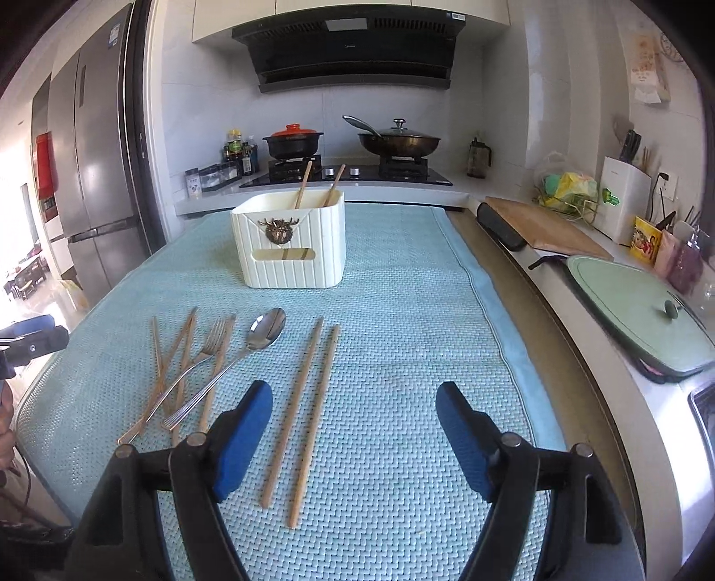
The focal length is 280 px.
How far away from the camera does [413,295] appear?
1.285 ft

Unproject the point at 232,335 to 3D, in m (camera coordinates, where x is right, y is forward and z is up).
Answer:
(-0.152, 0.323, -0.034)

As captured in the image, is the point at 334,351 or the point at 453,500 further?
the point at 334,351

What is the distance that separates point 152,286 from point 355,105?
3.805 feet

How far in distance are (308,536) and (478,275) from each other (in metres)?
0.431

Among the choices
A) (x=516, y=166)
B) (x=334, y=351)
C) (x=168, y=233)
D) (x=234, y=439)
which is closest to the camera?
(x=234, y=439)

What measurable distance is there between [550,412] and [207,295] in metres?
0.499

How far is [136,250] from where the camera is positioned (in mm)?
858

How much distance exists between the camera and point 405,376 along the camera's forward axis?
0.876 feet

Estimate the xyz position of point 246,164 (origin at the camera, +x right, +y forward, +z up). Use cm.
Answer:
(-51.4, 112.1, 69.6)

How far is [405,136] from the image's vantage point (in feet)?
2.566

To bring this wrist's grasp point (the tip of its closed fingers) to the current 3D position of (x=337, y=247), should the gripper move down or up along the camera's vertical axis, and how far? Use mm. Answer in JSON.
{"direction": "up", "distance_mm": 124}

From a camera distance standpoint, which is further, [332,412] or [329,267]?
[329,267]

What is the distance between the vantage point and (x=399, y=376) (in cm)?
26.8

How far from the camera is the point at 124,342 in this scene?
0.307 m

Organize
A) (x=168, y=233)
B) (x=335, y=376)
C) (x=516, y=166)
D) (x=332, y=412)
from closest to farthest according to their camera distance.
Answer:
(x=332, y=412) < (x=335, y=376) < (x=516, y=166) < (x=168, y=233)

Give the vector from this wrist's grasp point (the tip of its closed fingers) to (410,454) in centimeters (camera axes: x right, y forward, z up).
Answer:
(4.6, 7.1, -8.3)

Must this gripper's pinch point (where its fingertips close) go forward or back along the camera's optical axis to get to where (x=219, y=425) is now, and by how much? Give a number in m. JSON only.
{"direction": "back", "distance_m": 0.053}

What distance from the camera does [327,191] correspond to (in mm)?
432

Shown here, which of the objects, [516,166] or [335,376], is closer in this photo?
[335,376]

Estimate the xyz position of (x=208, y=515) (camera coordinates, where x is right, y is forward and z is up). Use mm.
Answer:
(-32, 42, -46)

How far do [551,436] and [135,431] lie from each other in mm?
415

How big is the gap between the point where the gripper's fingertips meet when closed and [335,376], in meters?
0.148

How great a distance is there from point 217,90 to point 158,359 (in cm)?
128.7

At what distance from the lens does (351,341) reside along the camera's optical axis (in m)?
0.316

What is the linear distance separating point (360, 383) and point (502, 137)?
1.101 m

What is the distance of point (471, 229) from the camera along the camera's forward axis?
2.078 feet
